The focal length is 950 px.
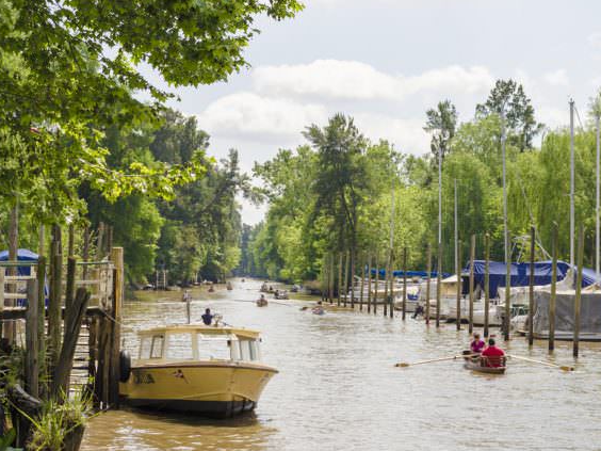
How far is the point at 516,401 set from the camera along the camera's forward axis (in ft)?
88.4

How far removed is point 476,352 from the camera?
33.8m

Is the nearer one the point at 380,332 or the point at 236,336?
the point at 236,336

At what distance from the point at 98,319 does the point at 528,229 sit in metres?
52.1

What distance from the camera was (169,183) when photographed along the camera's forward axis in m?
16.3

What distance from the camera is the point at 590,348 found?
1707 inches

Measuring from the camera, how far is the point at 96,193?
74393mm

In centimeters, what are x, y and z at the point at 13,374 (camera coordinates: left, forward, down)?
(432, 1413, 224)

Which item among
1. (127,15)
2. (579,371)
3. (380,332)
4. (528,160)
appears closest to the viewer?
(127,15)

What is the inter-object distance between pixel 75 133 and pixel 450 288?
56361mm

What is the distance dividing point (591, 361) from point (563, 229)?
30.4 m

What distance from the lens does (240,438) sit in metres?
20.6

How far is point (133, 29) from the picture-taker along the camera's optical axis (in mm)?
13636

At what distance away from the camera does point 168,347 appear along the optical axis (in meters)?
23.0

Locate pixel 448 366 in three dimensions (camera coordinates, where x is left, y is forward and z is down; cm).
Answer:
(-551, 3543, 525)

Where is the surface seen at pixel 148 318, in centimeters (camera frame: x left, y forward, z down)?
(936, 5813, 571)

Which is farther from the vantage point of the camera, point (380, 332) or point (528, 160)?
point (528, 160)

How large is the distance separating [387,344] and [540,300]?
7.91 meters

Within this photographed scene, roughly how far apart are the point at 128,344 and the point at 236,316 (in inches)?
1208

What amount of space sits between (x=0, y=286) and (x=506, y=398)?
580 inches

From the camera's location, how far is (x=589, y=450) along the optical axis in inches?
784

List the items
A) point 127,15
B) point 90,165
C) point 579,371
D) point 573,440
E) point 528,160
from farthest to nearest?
point 528,160 → point 579,371 → point 573,440 → point 90,165 → point 127,15
